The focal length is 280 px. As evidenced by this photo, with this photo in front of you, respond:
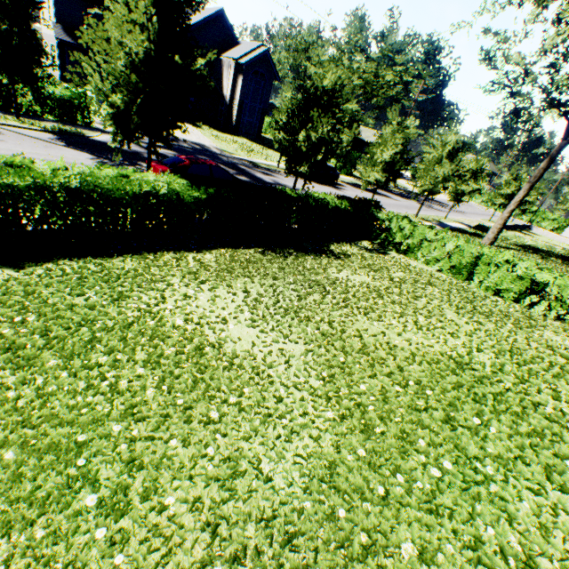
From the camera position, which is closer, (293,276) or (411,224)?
(293,276)

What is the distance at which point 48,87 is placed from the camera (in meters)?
16.5

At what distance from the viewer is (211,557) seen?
229 cm

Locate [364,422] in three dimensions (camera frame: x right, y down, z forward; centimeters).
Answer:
(106, 181, 373)

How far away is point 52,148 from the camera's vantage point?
13.1m

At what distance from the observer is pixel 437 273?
462 inches

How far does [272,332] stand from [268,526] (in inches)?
124

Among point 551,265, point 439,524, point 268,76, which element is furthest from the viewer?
point 268,76

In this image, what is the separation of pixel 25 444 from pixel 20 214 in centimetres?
557

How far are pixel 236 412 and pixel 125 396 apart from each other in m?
1.39

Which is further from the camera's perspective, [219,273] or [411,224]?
[411,224]

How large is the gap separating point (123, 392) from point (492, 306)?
10.8 m

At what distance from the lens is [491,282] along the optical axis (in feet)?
34.3

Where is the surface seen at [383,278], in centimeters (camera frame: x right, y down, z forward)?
(334, -19, 958)

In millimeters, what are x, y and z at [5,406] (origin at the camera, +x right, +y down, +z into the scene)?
(-3048, 1337, 3111)

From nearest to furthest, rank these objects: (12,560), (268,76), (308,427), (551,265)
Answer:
(12,560) → (308,427) → (551,265) → (268,76)

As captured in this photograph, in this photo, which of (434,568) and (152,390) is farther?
(152,390)

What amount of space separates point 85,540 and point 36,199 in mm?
6650

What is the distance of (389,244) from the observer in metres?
14.2

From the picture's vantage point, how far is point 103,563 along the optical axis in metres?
2.15

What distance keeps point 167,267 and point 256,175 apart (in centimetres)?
1622

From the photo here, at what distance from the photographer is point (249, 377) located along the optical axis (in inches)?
169

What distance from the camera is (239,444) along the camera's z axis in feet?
11.0
